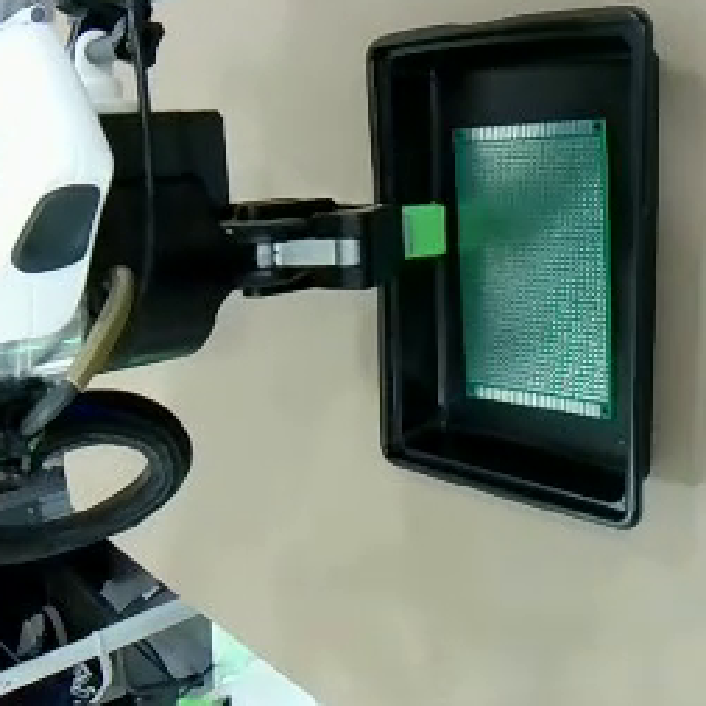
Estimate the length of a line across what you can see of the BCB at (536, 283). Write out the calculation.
Real span ≈ 11.9 cm
Edge pixels: (530, 124), (541, 409)
Span in the image = √((541 − 530)² + (409 − 124)²) = 285 px
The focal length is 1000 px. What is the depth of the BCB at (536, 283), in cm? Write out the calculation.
Distance from the camera = focal length × real span ÷ span in the image = 1000 × 11.9 ÷ 285 = 41.8 cm
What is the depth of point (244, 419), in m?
0.579
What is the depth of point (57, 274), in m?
0.265
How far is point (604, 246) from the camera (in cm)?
38.2
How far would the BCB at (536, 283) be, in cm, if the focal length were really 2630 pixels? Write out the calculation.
Distance from the camera = focal length × real span ÷ span in the image = 2630 × 11.9 ÷ 285 = 109.8 cm
